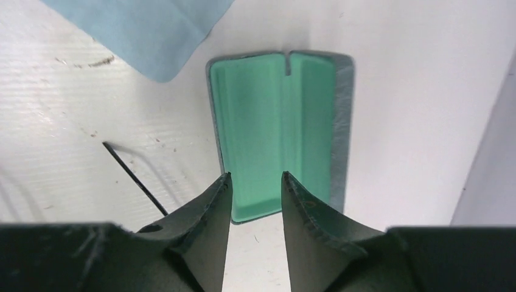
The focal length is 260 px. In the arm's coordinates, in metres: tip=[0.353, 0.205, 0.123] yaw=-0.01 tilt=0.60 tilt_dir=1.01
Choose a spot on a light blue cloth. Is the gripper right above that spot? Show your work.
Light blue cloth: at (153, 30)
Where the gripper would land: (219, 129)
Error right in the image ~ -0.045 m
Error up in the image ~ 0.081 m
Image right, in the arm's axes = (cos(yaw), sin(yaw)) = (cos(-0.01), sin(-0.01)) = (1.000, -0.010)
Image up, in the arm's axes = (-sin(yaw), cos(yaw)) = (0.010, 1.000)
Move = error right * image right + error up * image up = -0.045 * (1.000, -0.010) + 0.081 * (0.010, 1.000) = (-0.044, 0.081) m
Goal = tip + move = (0.353, 0.205) + (-0.044, 0.081) = (0.309, 0.286) m
Distance to move = sqrt((-0.044)**2 + 0.081**2) = 0.092 m
Lined up (within 0.02 m)? 0.092 >= 0.02, so no
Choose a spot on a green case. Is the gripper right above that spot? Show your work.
Green case: at (273, 90)
Where the gripper would land: (219, 129)
Error right in the image ~ 0.052 m
Error up in the image ~ 0.032 m
Image right, in the arm's axes = (cos(yaw), sin(yaw)) = (cos(-0.01), sin(-0.01)) = (1.000, -0.010)
Image up, in the arm's axes = (-sin(yaw), cos(yaw)) = (0.010, 1.000)
Move = error right * image right + error up * image up = 0.052 * (1.000, -0.010) + 0.032 * (0.010, 1.000) = (0.052, 0.031) m
Goal = tip + move = (0.353, 0.205) + (0.052, 0.031) = (0.405, 0.236) m
Distance to move = sqrt(0.052**2 + 0.031**2) = 0.061 m
Lined up (within 0.02 m)? 0.061 >= 0.02, so no
